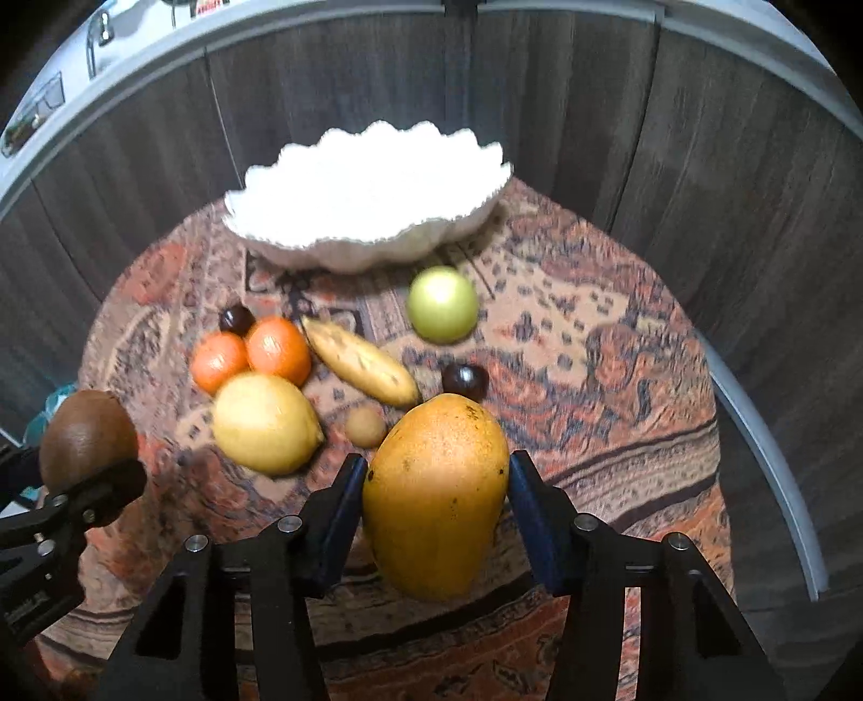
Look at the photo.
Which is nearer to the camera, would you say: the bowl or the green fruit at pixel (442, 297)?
The green fruit is closest.
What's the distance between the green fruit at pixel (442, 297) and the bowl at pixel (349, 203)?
22.2 centimetres or so.
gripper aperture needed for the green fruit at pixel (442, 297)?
4.6 centimetres or so.
